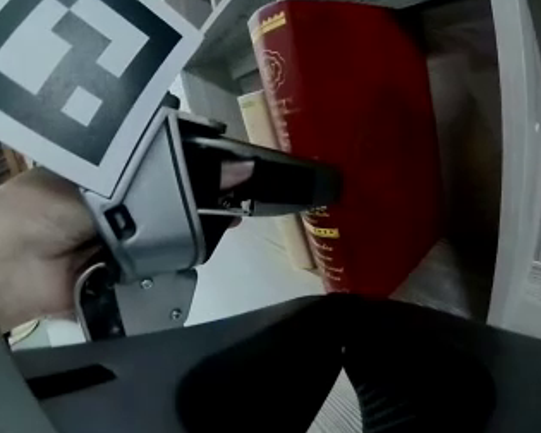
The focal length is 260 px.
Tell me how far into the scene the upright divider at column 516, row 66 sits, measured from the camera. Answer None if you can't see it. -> 59 millimeters
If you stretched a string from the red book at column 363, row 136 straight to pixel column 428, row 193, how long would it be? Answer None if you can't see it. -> 118 millimeters
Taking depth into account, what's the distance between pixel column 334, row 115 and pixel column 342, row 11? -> 78 millimeters
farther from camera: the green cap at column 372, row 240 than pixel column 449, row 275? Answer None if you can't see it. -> None
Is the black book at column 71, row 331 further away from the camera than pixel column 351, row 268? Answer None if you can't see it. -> None
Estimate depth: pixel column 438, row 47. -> 176 millimeters
